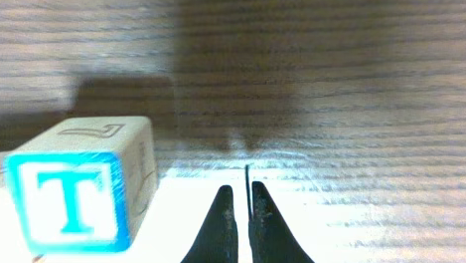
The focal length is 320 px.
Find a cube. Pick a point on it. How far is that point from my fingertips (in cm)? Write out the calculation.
Where the fingertips would meet: pixel (233, 214), depth ≈ 9.5 cm
Cube: pixel (81, 177), depth ≈ 8.2 cm
Ahead = object depth - fingertip depth = 8.2 - 9.5 = -1.3 cm
Right of the fingertips ≈ -3.9 cm
Down from the fingertips ≈ -1.4 cm
Straight-line distance = √(ahead² + right² + down²) = √((-1.3)² + (-3.9)² + (-1.4)²) = 4.3 cm
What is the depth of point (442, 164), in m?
0.11
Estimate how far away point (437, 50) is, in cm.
10.3
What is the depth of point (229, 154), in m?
0.11
